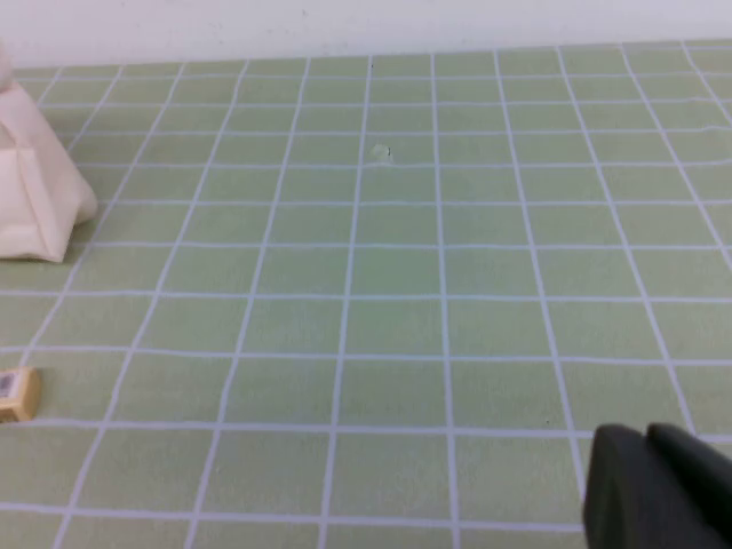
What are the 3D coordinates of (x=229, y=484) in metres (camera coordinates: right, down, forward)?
(-0.055, 0.080, 0.286)

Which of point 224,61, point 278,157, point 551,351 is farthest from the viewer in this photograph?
point 224,61

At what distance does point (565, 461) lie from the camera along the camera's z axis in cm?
29.3

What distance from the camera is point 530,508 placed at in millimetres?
277

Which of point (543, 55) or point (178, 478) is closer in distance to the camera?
point (178, 478)

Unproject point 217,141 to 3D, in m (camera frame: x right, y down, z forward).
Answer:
(-0.100, -0.102, 0.479)

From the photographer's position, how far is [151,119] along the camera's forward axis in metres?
0.50

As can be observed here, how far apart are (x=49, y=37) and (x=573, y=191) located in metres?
0.43

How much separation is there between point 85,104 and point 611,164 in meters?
0.38

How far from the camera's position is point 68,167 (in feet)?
1.23

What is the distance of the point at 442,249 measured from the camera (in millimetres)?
393

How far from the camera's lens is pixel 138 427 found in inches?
12.11

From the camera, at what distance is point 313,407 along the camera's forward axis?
314 millimetres

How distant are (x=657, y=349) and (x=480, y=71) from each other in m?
0.30

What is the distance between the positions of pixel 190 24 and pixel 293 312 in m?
0.32

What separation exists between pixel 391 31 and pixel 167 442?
397 mm

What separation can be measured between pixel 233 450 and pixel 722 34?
20.97 inches

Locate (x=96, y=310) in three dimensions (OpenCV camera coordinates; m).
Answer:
(-0.138, 0.011, 0.360)

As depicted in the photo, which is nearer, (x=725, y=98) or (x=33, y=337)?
(x=33, y=337)

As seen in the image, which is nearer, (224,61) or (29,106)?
(29,106)

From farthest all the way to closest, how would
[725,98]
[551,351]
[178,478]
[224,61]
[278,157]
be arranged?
[224,61], [725,98], [278,157], [551,351], [178,478]

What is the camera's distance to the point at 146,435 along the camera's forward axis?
0.30m

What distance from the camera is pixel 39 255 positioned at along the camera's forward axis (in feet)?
1.22
